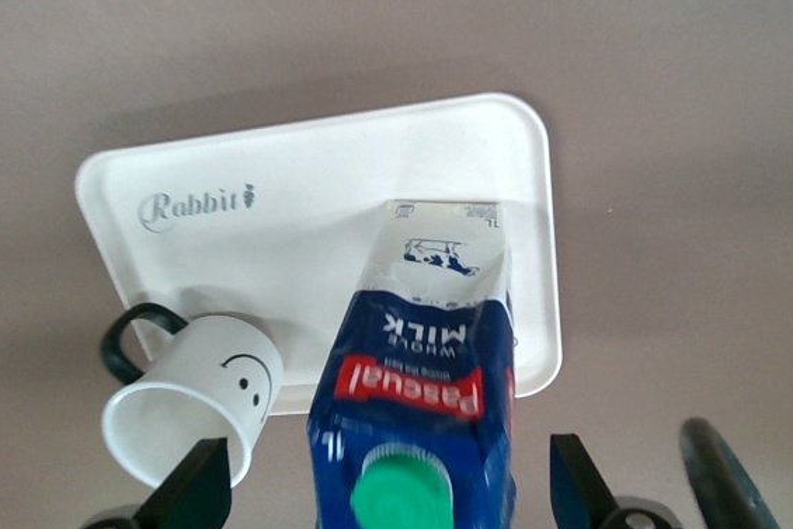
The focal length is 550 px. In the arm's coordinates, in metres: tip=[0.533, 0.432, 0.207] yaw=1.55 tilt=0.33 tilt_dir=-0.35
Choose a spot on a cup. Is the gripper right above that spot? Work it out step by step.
Cup: pixel (212, 383)
Going straight down, the gripper lands at: (414, 330)
Gap right in the picture ≈ -0.133 m
Gap up in the picture ≈ -0.091 m
Picture right, in the arm's axes = (cos(yaw), sin(yaw)) = (cos(1.55), sin(1.55)) = (0.021, 1.000)
Picture up, in the arm's axes = (-sin(yaw), cos(yaw)) = (-1.000, 0.021)
Move = gap right · picture right + gap up · picture up = -0.133 · (0.021, 1.000) + (-0.091) · (-1.000, 0.021) = (0.088, -0.135) m
Target = tip + move = (0.533, 0.432) + (0.088, -0.135) = (0.621, 0.297) m
Distance to move = √(0.088² + (-0.135)²) = 0.161 m
Lined up (within 0.02 m)? 0.161 ≥ 0.02, so no
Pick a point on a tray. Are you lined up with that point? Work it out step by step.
Tray: pixel (251, 223)
Going straight down, the gripper lands at: (414, 330)
Gap right in the picture ≈ -0.128 m
Gap up in the picture ≈ -0.017 m (measured in the arm's xy plane; from this camera angle, the point appears above the landing spot)
Picture right, in the arm's axes = (cos(yaw), sin(yaw)) = (cos(1.55), sin(1.55)) = (0.021, 1.000)
Picture up, in the arm's axes = (-sin(yaw), cos(yaw)) = (-1.000, 0.021)
Move = gap right · picture right + gap up · picture up = -0.128 · (0.021, 1.000) + (-0.017) · (-1.000, 0.021) = (0.014, -0.128) m
Target = tip + move = (0.533, 0.432) + (0.014, -0.128) = (0.547, 0.304) m
Distance to move = √(0.014² + (-0.128)²) = 0.129 m
Lined up (within 0.02 m)? 0.129 ≥ 0.02, so no
